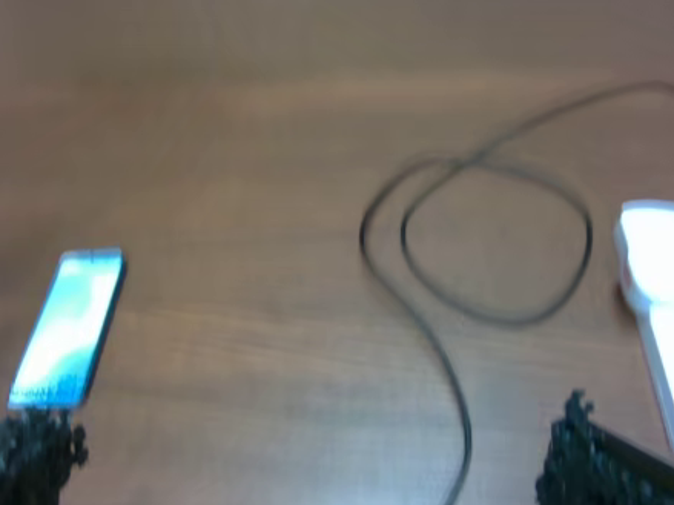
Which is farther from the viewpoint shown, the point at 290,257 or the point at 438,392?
the point at 290,257

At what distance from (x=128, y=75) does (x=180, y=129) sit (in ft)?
0.541

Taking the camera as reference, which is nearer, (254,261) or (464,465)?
(464,465)

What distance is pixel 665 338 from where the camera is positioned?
38.0 cm

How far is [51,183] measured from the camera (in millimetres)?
609

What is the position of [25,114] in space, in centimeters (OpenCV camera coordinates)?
(-46.1, -20.4, 71.1)

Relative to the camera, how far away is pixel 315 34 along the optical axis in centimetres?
63.6

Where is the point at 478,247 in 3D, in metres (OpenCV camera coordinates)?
(0.132, -0.004, 0.478)

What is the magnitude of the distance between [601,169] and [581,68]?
0.173 metres

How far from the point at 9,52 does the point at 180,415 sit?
0.639 m

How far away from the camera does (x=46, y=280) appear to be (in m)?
0.516

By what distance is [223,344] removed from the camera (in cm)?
44.7

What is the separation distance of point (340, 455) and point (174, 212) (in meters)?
0.323

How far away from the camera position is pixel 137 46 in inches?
26.85

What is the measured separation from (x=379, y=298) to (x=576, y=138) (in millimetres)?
287

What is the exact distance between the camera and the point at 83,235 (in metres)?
0.549

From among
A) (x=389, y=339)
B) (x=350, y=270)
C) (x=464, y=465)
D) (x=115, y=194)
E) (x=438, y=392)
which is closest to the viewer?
(x=464, y=465)

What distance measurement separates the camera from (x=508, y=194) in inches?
20.15

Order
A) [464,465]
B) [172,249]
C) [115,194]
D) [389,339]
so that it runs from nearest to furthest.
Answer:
[464,465], [389,339], [172,249], [115,194]

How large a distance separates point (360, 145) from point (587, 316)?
299 millimetres

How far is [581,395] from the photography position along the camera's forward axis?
38.0 centimetres

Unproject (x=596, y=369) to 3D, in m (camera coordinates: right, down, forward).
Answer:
(0.202, 0.091, 0.397)
